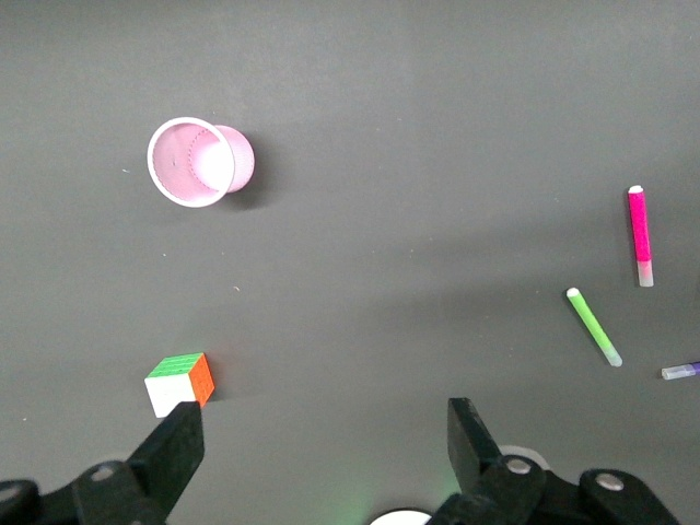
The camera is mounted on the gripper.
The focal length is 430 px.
Of the spot at pixel (553,461) and the spot at pixel (607,44), the one farther from the camera is the spot at pixel (553,461).
distance from the spot at pixel (614,453) to the spot at pixel (660,166) is roughly 41.3 centimetres
The actual distance between the spot at pixel (553,461) and the spot at pixel (408,167) is close to 48.5 centimetres.
The distance from the camera to the spot at pixel (660,166) is 50.7 centimetres.
The camera's distance to the spot at pixel (408,167) comes out to 51.8 centimetres.
